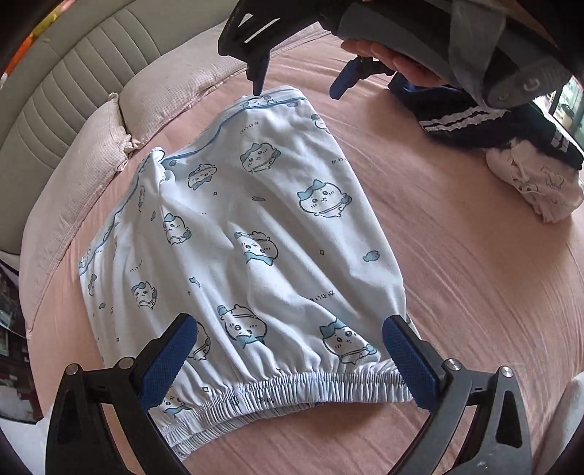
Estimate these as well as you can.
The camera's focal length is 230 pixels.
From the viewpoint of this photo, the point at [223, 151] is 21.8 centimeters away.
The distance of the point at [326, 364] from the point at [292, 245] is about 8.5 centimeters.
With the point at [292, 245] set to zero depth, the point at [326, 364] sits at -3.6 centimeters.
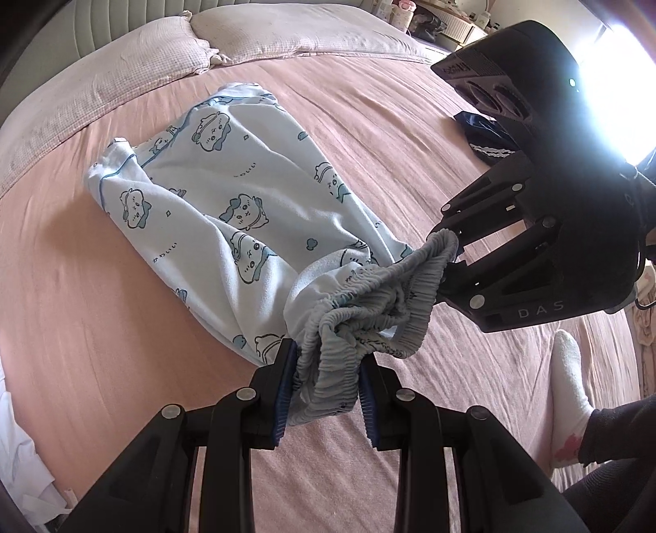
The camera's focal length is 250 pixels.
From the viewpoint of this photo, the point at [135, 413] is 12.5 centimeters away.
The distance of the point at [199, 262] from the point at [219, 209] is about 5.2 centimeters.
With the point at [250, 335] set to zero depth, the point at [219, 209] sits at 3.4 centimeters.
